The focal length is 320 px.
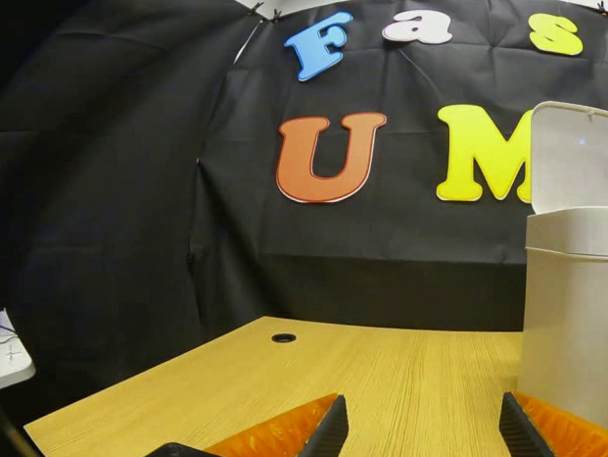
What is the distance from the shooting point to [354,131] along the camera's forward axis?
0.772 m

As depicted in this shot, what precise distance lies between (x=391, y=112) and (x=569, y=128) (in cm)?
52.6

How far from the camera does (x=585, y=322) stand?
0.462ft

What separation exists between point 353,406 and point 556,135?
1.519 feet

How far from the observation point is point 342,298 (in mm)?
726

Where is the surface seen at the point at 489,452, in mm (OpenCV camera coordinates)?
(152, 242, 184)

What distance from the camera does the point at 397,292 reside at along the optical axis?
0.669 meters

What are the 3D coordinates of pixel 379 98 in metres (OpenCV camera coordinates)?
(0.167, -0.401, 0.766)

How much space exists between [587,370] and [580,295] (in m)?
0.070

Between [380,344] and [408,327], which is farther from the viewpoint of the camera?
[408,327]

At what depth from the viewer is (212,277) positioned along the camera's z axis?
2.837 feet

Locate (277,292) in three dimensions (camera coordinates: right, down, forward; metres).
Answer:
(-0.074, 0.183, 0.804)

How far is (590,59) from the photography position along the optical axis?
526 mm

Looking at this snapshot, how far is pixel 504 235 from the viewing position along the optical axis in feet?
1.949

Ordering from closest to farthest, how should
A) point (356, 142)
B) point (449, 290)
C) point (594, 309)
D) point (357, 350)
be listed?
point (594, 309) → point (357, 350) → point (449, 290) → point (356, 142)

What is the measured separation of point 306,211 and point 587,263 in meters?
0.671

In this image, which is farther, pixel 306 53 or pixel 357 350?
pixel 306 53

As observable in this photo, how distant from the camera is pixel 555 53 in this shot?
0.576 meters

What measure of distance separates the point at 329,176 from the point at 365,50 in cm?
46.9

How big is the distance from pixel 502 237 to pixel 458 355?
1.111 feet

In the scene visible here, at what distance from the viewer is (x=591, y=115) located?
0.805ft

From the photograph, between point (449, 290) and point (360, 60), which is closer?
point (449, 290)

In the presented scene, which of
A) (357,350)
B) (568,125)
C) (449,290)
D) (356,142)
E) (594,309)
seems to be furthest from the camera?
(356,142)
